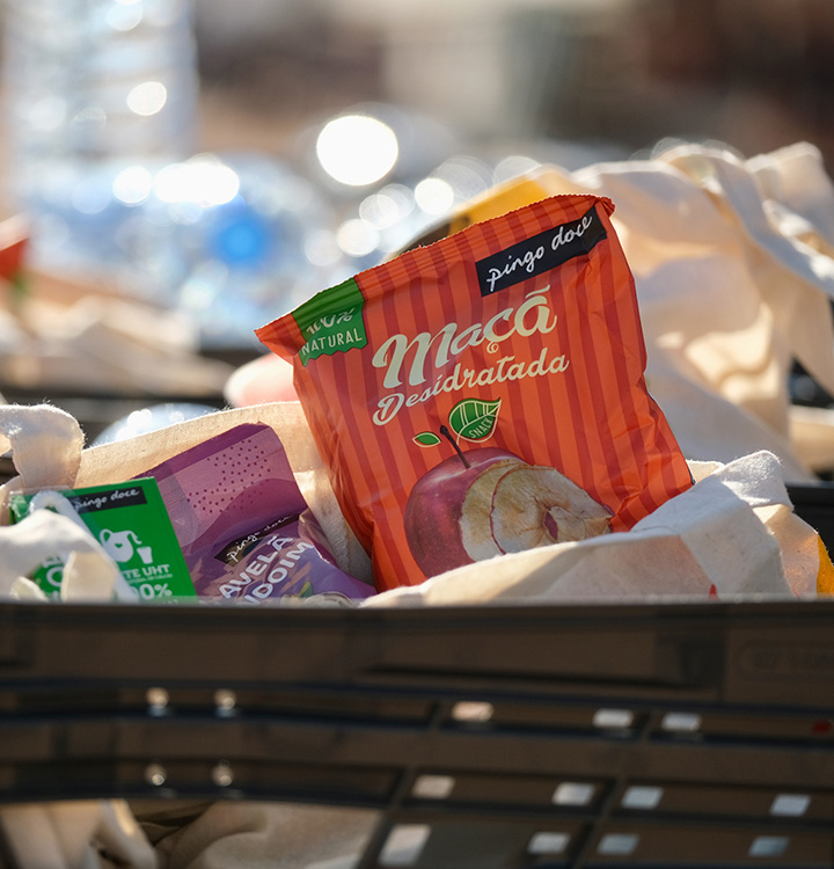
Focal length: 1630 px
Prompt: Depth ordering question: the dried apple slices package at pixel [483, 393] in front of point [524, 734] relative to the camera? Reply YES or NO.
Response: NO

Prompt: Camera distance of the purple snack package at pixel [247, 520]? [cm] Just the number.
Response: 68.8

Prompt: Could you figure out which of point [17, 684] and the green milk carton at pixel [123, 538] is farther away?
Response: green milk carton at pixel [123, 538]

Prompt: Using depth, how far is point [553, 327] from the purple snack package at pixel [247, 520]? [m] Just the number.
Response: 0.152

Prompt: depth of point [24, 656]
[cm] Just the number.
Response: 50.3

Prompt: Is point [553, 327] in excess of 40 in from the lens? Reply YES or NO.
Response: NO

